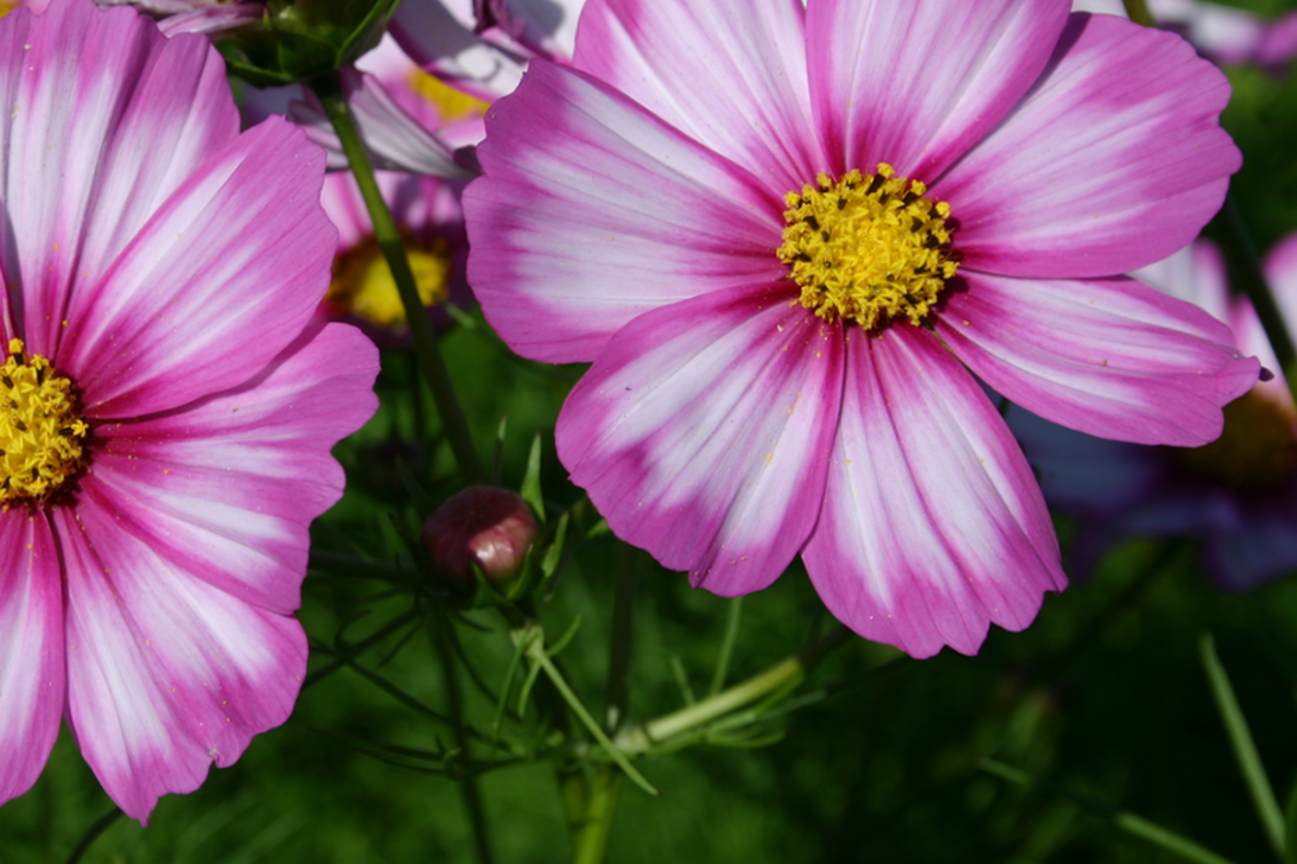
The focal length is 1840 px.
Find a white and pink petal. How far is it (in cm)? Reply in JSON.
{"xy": [928, 503], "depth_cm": 16.6}
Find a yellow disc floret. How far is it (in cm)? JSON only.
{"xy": [868, 248], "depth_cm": 17.3}
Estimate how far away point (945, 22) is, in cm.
17.0
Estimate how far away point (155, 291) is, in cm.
17.0
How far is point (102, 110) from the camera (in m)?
0.169
